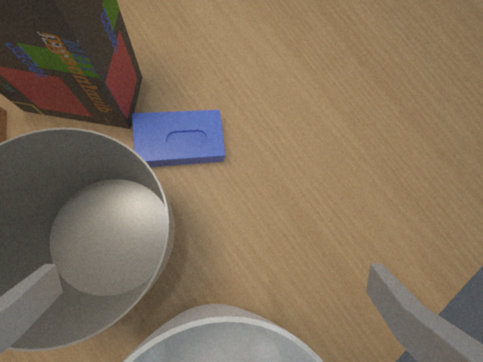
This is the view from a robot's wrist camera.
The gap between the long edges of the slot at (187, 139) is 2.0 cm.
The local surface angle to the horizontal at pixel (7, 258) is 87 deg.
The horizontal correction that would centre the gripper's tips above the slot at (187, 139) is 12.1 cm.
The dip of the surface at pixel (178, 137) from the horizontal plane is 0 deg.
